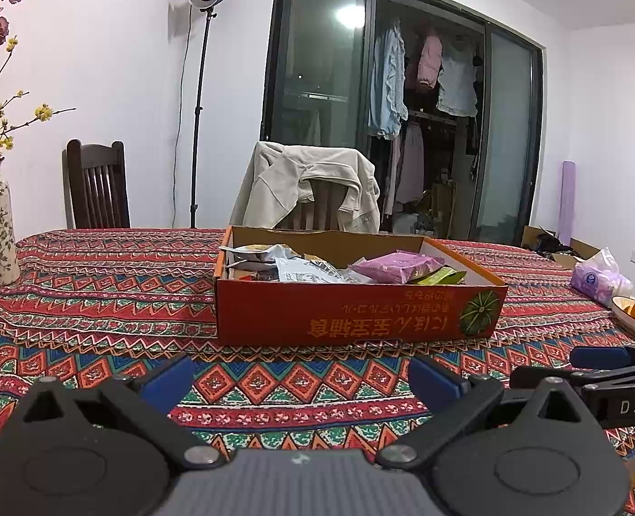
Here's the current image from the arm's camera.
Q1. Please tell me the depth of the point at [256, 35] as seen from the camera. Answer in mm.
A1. I'd say 1708 mm.

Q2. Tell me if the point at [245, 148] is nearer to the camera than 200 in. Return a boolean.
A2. True

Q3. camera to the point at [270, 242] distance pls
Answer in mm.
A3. Looks like 512 mm.

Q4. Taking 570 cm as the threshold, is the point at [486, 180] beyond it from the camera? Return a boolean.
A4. False

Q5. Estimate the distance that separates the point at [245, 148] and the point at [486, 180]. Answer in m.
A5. roughly 1.890 m

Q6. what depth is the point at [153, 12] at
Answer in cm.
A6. Around 113.6 cm.

